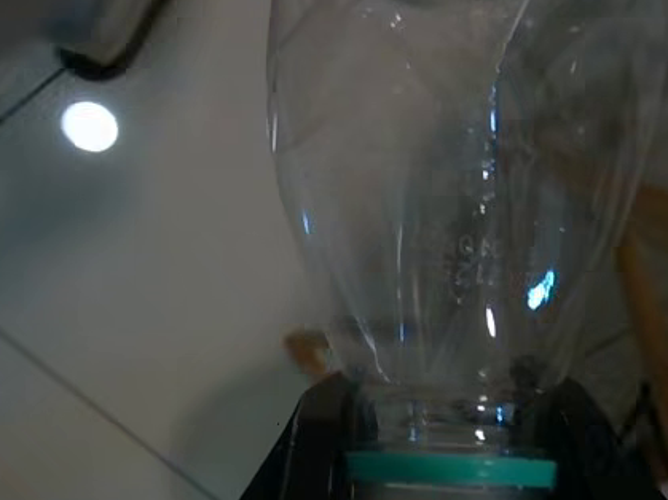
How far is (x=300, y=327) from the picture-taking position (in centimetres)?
70.3

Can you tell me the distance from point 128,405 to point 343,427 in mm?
732

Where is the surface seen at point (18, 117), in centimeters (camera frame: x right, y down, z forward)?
(-28.2, -11.9, 61.1)

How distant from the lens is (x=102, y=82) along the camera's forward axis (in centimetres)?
60.1

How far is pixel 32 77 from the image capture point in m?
0.60

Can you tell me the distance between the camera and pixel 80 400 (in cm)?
76.1

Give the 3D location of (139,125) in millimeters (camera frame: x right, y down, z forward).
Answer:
(-177, -114, 618)

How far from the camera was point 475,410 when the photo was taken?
93mm

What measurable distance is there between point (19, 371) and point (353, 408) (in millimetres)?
746

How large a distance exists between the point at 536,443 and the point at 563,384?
10 millimetres

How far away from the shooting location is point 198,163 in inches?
24.87

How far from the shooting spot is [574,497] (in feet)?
0.25

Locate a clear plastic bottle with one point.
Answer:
(467, 153)

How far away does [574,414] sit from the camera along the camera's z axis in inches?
3.35
